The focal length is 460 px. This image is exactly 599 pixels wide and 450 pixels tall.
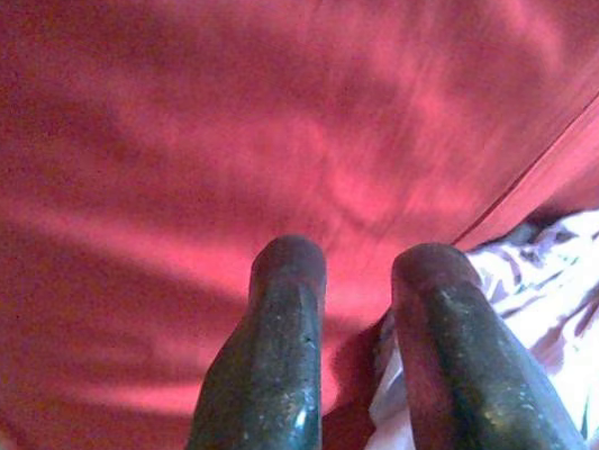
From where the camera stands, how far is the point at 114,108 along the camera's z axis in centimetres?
11.7

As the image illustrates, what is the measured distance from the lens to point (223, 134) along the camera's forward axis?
134 mm

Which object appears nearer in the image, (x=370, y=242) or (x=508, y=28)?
(x=508, y=28)

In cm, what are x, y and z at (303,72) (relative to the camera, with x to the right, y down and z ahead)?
(0.1, -4.3, 12.8)

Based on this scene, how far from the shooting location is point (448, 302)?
0.071 meters

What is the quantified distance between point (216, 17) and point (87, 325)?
12.6 centimetres

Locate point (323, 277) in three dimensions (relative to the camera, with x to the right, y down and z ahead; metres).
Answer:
(0.005, 0.011, 0.096)

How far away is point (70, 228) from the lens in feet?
0.457

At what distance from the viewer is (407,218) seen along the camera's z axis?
212 mm

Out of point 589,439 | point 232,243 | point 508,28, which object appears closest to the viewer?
point 508,28

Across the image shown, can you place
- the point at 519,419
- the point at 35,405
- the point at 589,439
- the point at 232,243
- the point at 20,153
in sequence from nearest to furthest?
the point at 519,419 → the point at 20,153 → the point at 232,243 → the point at 35,405 → the point at 589,439

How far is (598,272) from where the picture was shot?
0.388m

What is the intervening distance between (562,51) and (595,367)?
28.1 centimetres

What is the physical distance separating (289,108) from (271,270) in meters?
0.066

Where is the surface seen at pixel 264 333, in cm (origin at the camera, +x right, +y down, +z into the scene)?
(-0.5, 1.6, 6.6)

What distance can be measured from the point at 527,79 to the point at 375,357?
0.809 ft

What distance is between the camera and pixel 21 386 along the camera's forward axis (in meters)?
0.196

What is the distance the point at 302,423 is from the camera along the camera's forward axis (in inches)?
2.22

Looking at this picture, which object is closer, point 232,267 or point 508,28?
point 508,28

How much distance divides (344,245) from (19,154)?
0.130 meters

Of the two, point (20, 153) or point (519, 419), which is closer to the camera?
point (519, 419)

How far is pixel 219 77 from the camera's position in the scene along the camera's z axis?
4.73 inches

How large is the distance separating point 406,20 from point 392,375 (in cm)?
28.2
